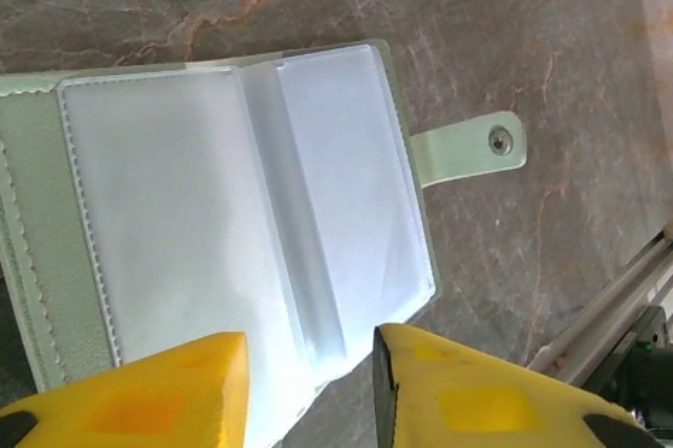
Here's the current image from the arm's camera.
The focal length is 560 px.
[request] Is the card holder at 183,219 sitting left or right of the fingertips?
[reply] left
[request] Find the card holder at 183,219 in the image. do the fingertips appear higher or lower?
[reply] lower
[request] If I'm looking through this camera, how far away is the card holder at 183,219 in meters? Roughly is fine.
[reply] 0.13 metres
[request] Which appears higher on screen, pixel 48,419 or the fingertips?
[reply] the fingertips
